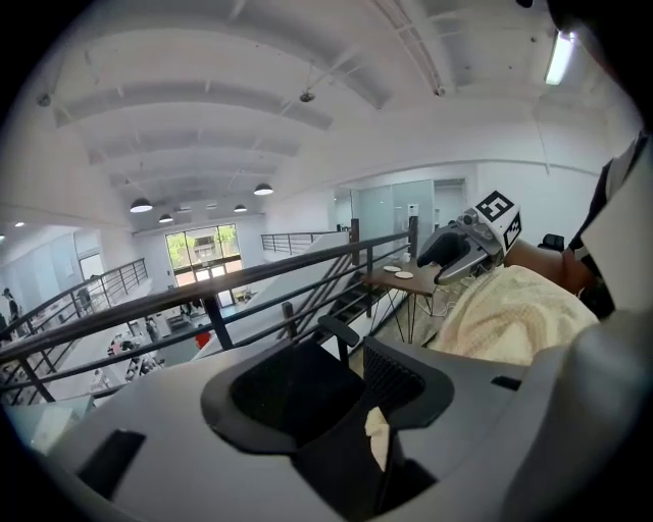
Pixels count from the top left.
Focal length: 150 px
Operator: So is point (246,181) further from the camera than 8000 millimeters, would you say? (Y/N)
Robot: N
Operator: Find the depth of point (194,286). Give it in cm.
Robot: 63.2 centimeters
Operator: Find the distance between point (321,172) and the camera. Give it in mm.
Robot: 3939 millimeters
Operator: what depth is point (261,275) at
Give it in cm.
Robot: 88.3 centimeters
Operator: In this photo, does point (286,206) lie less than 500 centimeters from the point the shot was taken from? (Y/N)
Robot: N
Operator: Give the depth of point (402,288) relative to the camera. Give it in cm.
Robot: 111.1 centimeters
